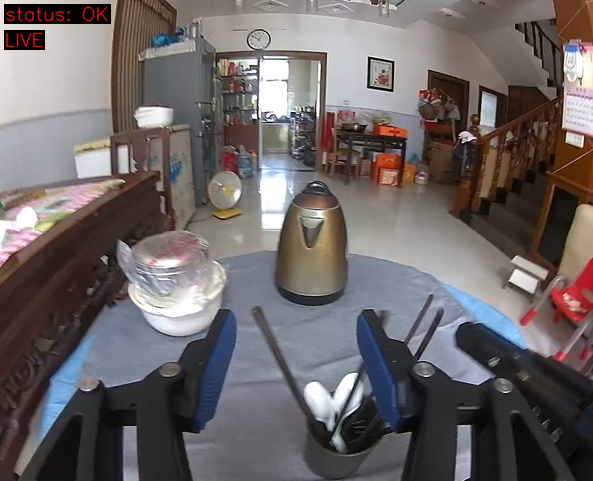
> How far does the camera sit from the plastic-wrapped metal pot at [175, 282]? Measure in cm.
40.0 centimetres
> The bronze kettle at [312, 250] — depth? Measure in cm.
50.8 centimetres
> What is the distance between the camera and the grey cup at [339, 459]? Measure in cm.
20.8 centimetres
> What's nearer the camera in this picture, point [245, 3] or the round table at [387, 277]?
the round table at [387, 277]
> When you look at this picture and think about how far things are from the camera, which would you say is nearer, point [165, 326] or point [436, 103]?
point [165, 326]
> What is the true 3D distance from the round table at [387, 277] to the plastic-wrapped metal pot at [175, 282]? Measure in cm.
47.2 centimetres
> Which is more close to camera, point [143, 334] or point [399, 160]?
point [143, 334]
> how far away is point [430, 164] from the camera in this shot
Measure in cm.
432.4 centimetres
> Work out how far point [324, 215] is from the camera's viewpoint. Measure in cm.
49.8 centimetres
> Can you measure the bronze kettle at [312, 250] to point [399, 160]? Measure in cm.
382.4 centimetres
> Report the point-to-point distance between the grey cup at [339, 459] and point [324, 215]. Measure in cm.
38.5 centimetres
